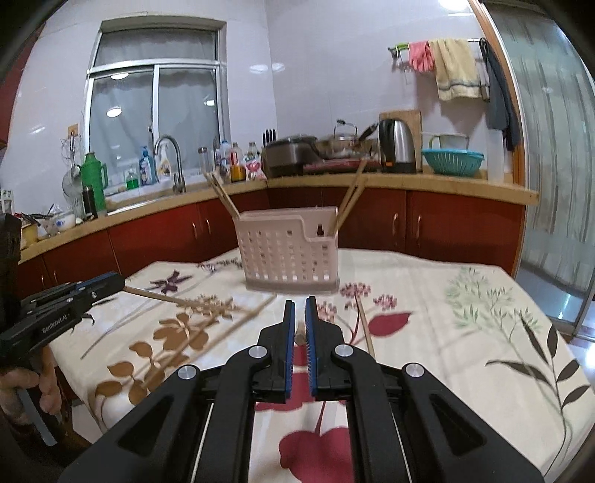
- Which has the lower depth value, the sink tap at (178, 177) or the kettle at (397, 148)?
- the kettle
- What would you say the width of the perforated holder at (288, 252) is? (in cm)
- 18.2 centimetres
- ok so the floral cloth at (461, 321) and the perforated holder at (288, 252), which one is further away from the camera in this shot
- the perforated holder
